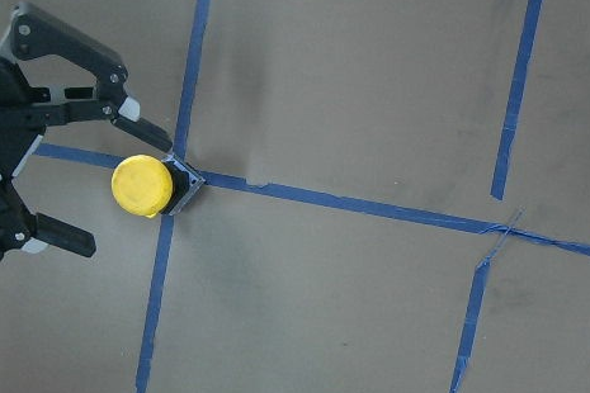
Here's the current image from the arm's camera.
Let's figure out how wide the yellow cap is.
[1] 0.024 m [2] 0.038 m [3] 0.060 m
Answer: [2] 0.038 m
